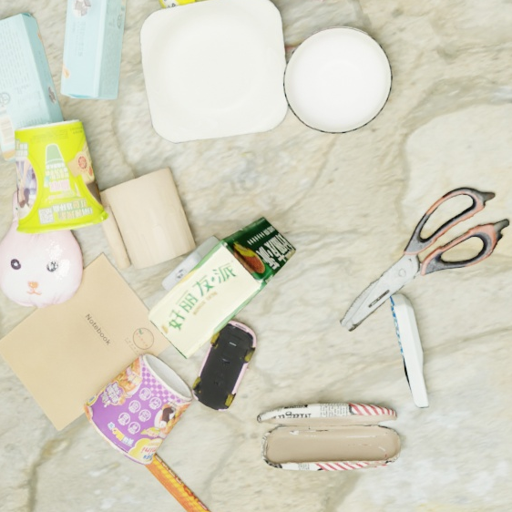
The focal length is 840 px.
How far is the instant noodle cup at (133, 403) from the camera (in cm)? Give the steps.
Edge pixels: (177, 374), (109, 443)
Real span across the view ~ 12.0 cm
Span in pixels = sqrt((177 - 109)**2 + (443 - 374)**2) = 97 px
Depth = focal length * real span / span in pixels = 840 * 12.0 / 97 = 103.9 cm
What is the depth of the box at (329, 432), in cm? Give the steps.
Edge pixels: (263, 439), (399, 436)
Real span across the view ~ 16.1 cm
Span in pixels = sqrt((399 - 263)**2 + (439 - 436)**2) = 136 px
Depth = focal length * real span / span in pixels = 840 * 16.1 / 136 = 99.4 cm
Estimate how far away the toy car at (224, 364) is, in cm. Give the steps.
Edge pixels: (243, 323), (206, 406)
Real span across the view ~ 11.2 cm
Span in pixels = sqrt((243 - 206)**2 + (406 - 323)**2) = 91 px
Depth = focal length * real span / span in pixels = 840 * 11.2 / 91 = 103.4 cm
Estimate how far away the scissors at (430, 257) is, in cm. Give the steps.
Edge pixels: (347, 311), (508, 224)
Real span across the view ~ 21.1 cm
Span in pixels = sqrt((508 - 347)**2 + (311 - 224)**2) = 183 px
Depth = focal length * real span / span in pixels = 840 * 21.1 / 183 = 96.9 cm
